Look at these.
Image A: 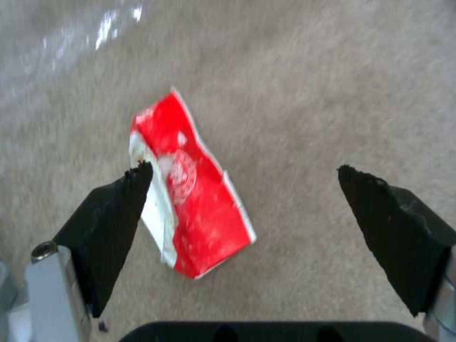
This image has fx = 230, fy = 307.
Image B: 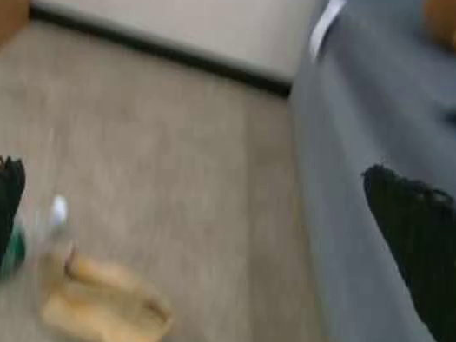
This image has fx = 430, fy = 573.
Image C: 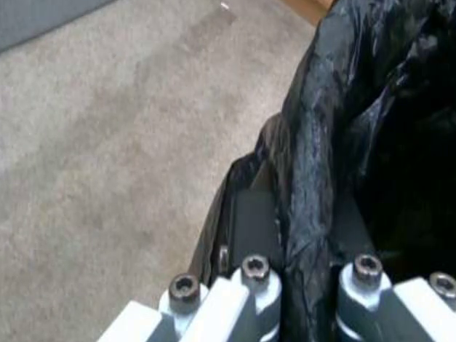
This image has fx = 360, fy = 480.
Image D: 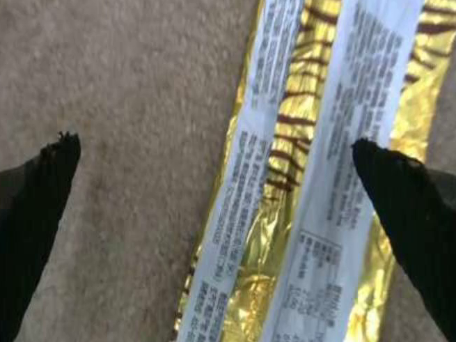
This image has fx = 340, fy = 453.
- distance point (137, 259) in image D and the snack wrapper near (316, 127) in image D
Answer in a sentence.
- The distance of point (137, 259) in image D from the snack wrapper near (316, 127) in image D is about 8.1 centimetres.
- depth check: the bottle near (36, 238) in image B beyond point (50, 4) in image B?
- No.
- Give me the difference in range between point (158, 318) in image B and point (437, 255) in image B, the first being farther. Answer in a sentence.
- The front-to-back separation from point (437, 255) in image B back to point (158, 318) in image B is 44.2 centimetres.
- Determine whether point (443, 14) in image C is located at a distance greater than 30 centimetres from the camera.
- No.
